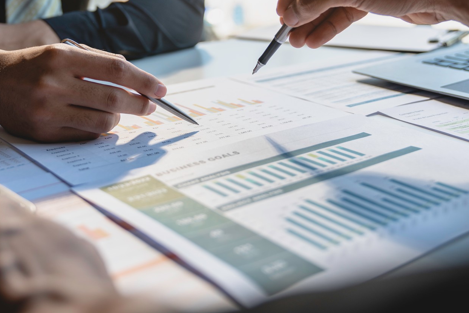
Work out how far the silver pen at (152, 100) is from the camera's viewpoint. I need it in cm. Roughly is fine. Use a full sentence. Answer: The silver pen at (152, 100) sits 65 cm from the camera.
